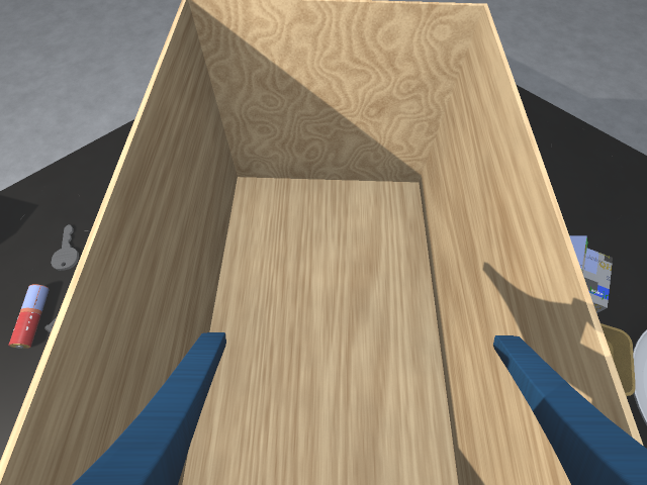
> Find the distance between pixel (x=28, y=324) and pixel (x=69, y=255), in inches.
2.7
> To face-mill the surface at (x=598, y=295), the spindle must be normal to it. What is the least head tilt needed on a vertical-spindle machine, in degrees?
0
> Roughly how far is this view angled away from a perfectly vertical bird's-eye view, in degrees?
30
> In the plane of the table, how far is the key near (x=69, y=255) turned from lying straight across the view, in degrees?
77
